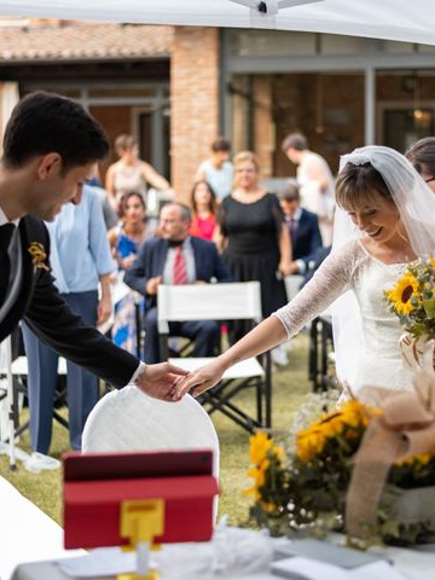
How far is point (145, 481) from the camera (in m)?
2.217
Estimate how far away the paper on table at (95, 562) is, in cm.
241.2
